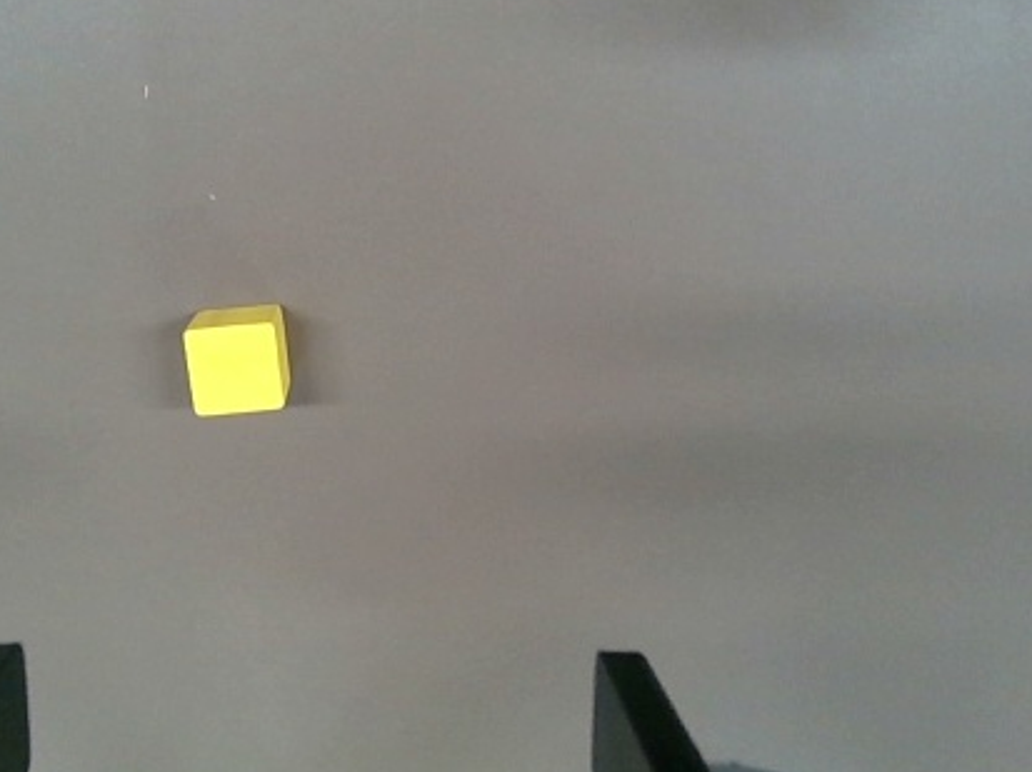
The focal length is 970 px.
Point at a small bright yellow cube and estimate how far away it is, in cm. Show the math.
Pixel: (236, 346)
Opposite edges: (189, 366), (286, 355)
Span in the image = sqrt((286 - 189)^2 + (366 - 355)^2) = 98 px
Real span ≈ 5.3 cm
Distance from the camera = focal length * real span / span in the image = 970 * 5.3 / 98 = 52.5 cm
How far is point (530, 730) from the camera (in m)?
0.642
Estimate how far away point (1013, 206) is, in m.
0.558
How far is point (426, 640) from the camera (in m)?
0.624
